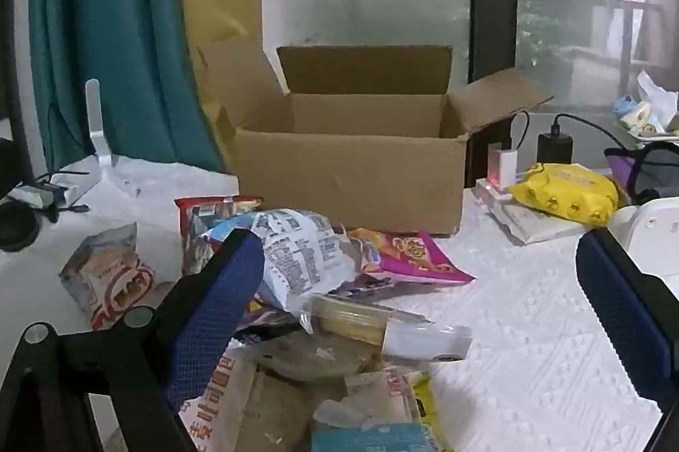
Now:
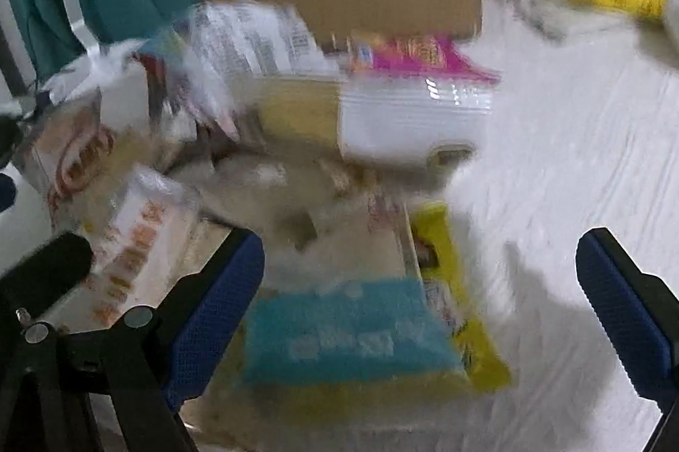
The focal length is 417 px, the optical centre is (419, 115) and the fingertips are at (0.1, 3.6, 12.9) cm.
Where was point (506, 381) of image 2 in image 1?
out of view
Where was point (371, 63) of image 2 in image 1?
[379, 265]
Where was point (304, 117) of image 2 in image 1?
[359, 329]
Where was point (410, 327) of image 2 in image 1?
[417, 449]
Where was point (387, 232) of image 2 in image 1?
[399, 395]
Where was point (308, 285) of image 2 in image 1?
[354, 423]
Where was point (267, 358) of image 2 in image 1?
out of view
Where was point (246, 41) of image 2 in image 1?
[297, 249]
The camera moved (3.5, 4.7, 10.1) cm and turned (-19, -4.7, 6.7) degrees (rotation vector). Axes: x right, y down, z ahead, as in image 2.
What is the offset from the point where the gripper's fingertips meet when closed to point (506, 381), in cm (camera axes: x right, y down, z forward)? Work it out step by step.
Same point in image 1: out of view, so can't triangulate
Depth ≈ 12.5 cm
Right of the camera ≈ 3.1 cm
Down from the camera ≈ 9.6 cm
From the fingertips = (right, down, depth) - fingertips = (3.1, 9.6, 12.5) - (0.1, 3.6, 12.9) = (3.0, 6.0, -0.4) cm
Would closing now pinch that exact spot? no
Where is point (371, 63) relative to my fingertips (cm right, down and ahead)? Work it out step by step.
Same point in image 1: (379, 265)
Lens distortion: too large to triangulate
Depth ≈ 28.0 cm
Right of the camera = (x - centre x) · depth / focal length = (371 - 419) · 28.0 / 417 = -3.2 cm
Down from the camera = (y - centre y) · depth / focal length = (63 - 115) · 28.0 / 417 = -3.5 cm
From the fingertips = (right, down, depth) - fingertips = (-3.2, -3.5, 28.0) - (0.1, 3.6, 12.9) = (-3.3, -7.1, 15.1) cm
Would closing now pinch that exact spot? no
